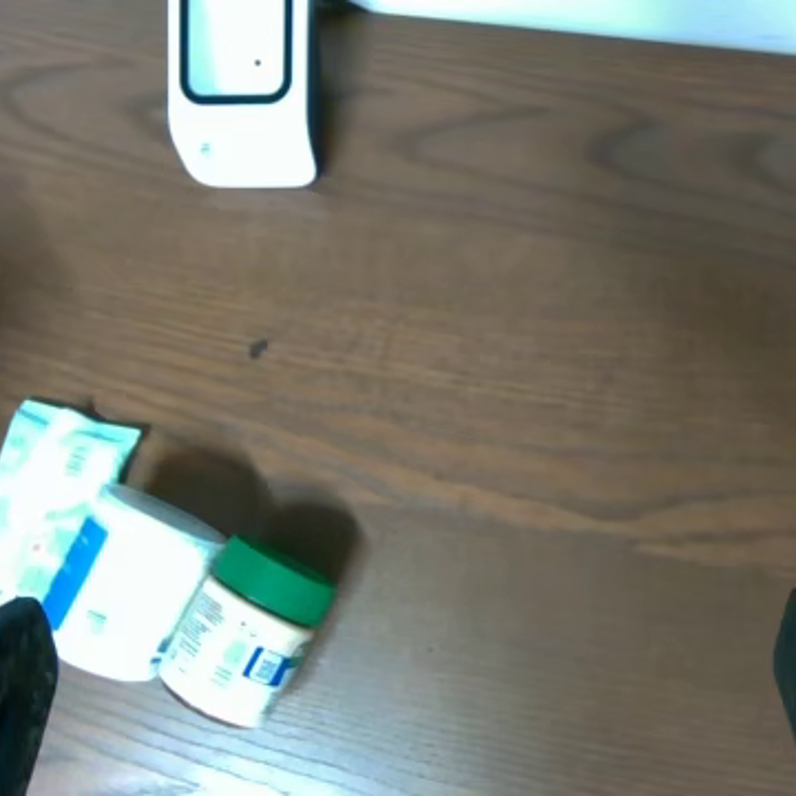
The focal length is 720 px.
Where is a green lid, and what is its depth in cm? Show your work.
Pixel: (255, 571)
Edges: (219, 555), (327, 610)
Size in the image = √((327 - 219)² + (610 - 555)²) = 121 px
Actual size ≈ 6.5 cm
Distance from the camera = focal length × actual size / size in the image = 720 × 6.5 / 121 = 38.7 cm
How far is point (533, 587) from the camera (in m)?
0.42
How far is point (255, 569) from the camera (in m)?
0.38
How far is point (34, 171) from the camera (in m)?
0.52
